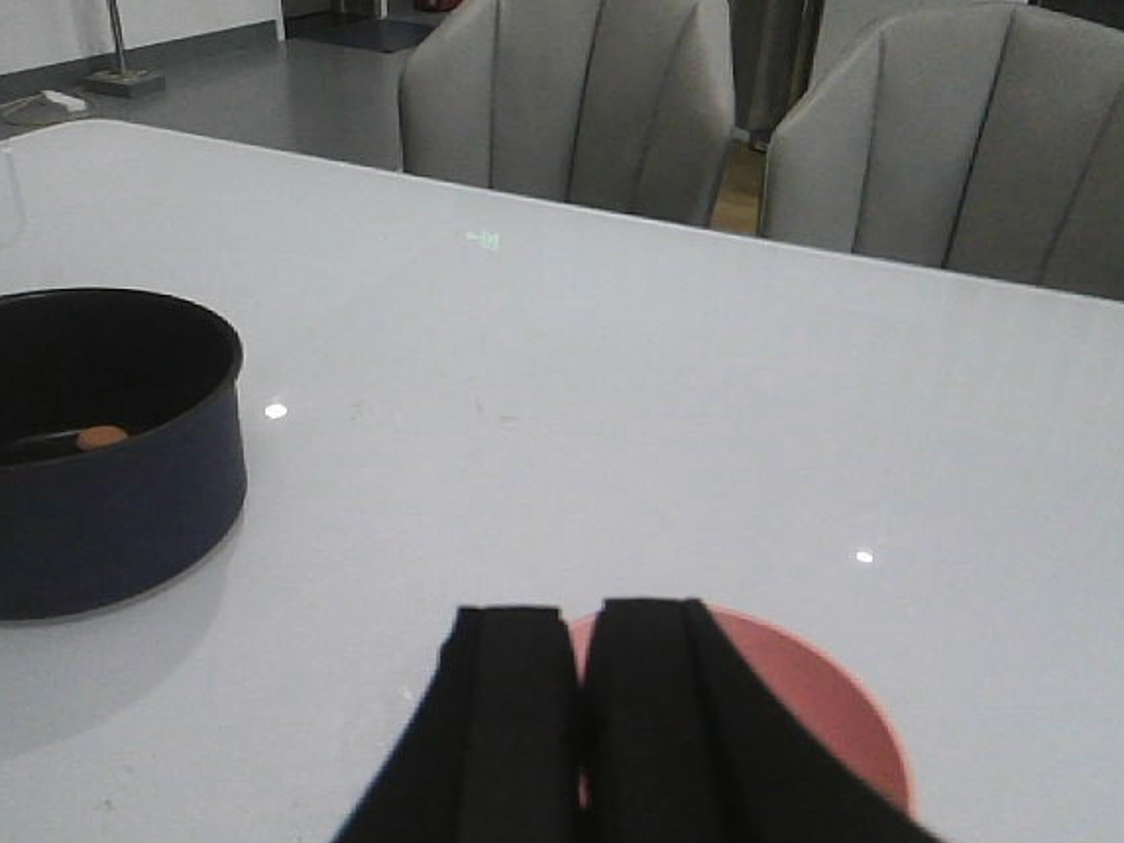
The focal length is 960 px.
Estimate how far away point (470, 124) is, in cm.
140.8
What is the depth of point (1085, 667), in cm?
44.1
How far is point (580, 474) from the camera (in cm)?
54.6
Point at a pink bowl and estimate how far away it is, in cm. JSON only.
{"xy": [810, 682], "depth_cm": 35.6}
